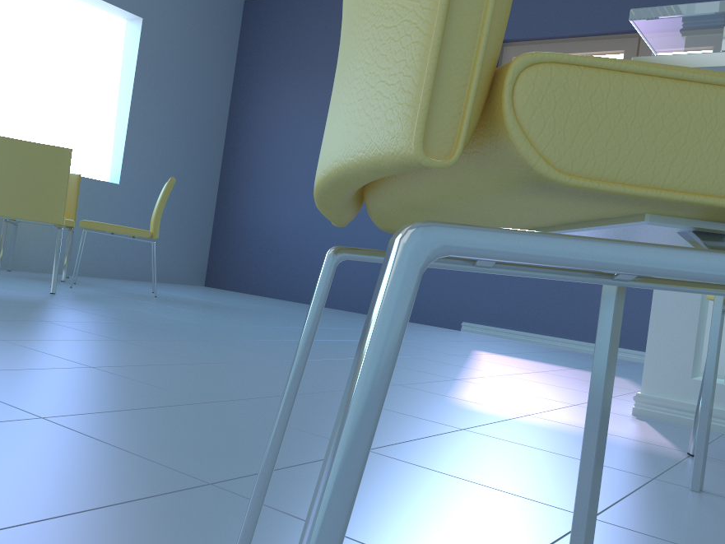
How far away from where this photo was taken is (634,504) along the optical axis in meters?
1.12

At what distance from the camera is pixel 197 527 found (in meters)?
0.80

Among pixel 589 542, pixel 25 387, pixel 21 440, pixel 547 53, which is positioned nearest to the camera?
pixel 547 53

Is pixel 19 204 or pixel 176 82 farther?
pixel 176 82

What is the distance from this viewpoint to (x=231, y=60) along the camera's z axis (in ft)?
20.6

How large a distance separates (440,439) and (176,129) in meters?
5.00

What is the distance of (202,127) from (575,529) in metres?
5.77

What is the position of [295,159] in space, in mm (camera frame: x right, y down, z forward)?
(-538, -901, 5836)

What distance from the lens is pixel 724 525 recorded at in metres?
1.06

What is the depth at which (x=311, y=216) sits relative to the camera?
5.69 m

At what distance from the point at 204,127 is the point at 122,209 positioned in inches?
41.0

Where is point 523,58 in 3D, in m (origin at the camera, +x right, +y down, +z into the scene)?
(0.05, -0.06, 0.21)

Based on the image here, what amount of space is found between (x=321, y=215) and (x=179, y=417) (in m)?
4.39

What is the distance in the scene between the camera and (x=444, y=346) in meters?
3.48

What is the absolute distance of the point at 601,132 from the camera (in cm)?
21

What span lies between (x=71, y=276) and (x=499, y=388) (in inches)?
149

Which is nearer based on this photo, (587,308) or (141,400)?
(141,400)

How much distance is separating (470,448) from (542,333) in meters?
3.30

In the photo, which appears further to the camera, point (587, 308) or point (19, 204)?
point (587, 308)

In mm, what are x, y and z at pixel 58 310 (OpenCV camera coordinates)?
(-1155, 147, 2816)

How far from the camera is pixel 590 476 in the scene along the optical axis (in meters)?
0.73

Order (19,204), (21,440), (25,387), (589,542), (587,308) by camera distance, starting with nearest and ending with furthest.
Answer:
(589,542) → (21,440) → (25,387) → (19,204) → (587,308)

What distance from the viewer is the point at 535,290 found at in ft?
15.0
